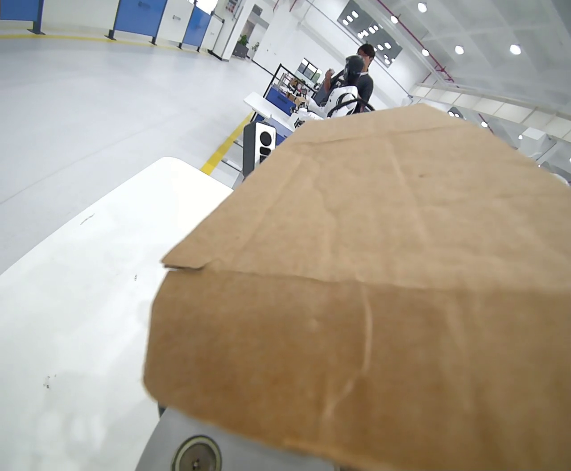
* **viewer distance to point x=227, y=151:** 2.64 m
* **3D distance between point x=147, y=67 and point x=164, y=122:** 1.79 m
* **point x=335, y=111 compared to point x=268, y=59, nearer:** point x=335, y=111
